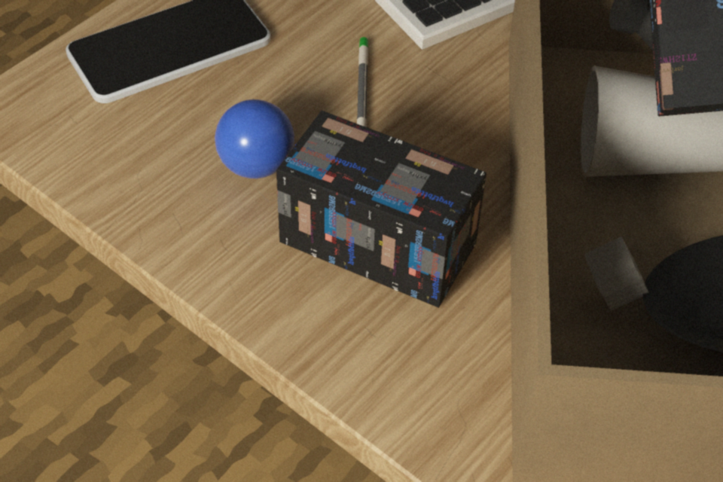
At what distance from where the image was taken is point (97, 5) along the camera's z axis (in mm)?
2345

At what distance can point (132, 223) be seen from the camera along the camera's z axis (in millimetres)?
879

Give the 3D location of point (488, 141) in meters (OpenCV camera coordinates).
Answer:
(0.095, -0.075, 0.937)

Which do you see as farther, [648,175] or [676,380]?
[648,175]

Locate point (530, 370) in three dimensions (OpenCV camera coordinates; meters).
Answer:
(0.095, 0.073, 0.701)

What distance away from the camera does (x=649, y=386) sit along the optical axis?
0.66 m

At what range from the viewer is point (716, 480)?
0.73 meters

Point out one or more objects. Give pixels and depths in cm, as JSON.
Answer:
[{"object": "ball", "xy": [254, 138], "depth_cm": 86.6}, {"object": "pen", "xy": [362, 81], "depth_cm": 96.5}]

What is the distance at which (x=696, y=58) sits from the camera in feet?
2.57

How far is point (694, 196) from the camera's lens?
0.90 m

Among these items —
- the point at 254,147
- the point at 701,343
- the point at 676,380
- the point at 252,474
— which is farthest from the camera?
the point at 252,474

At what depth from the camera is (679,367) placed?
31.81 inches

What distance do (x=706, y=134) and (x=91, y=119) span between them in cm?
45.0

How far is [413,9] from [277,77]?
0.415 ft

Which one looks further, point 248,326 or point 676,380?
point 248,326

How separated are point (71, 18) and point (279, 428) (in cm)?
96.9

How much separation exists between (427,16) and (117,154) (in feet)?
0.89

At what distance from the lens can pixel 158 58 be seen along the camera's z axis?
0.97 m
